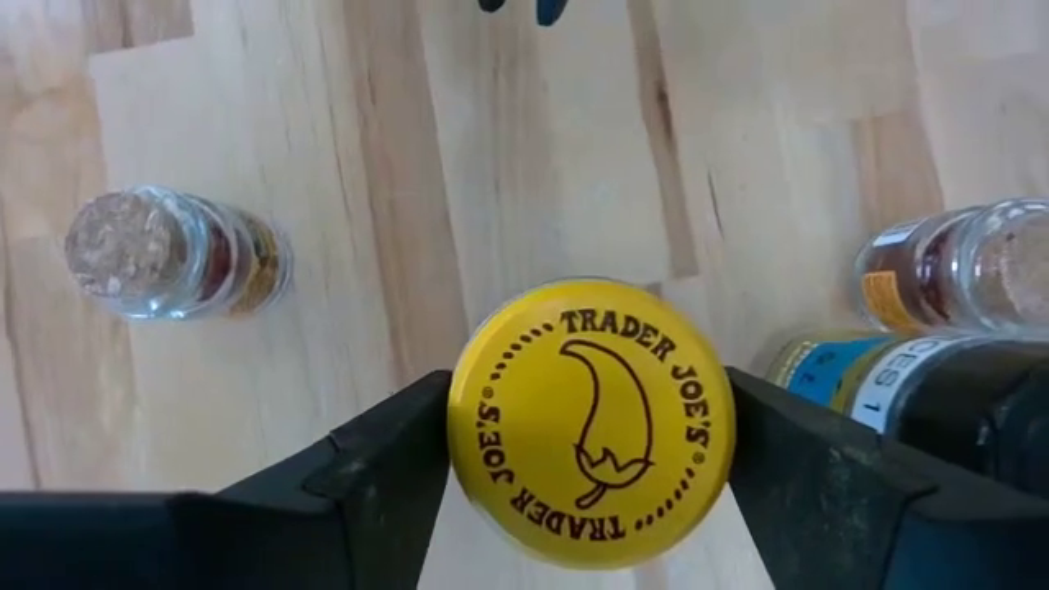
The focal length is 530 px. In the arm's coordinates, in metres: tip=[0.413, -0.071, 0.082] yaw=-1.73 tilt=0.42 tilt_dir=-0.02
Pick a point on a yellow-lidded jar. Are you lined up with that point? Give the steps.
Yellow-lidded jar: pixel (592, 422)
Spot straight below the gripper: (576, 391)
Error right in the picture ≈ 0.002 m
Error up in the picture ≈ -0.002 m
Picture right, in the arm's axes = (cos(yaw), sin(yaw)) = (cos(-1.73), sin(-1.73)) = (-0.159, -0.987)
Picture up, in the arm's axes = (-sin(yaw), cos(yaw)) = (0.987, -0.159)
Move = error right × picture right + error up × picture up = 0.002 × (-0.159, -0.987) + (-0.002) × (0.987, -0.159) = (-0.002, -0.002) m
Goal = tip + move = (0.413, -0.071) + (-0.002, -0.002) = (0.411, -0.073) m
Length of the move = √((-0.002)² + (-0.002)²) = 0.003 m
Lined up (within 0.02 m)? 0.003 < 0.02, so yes
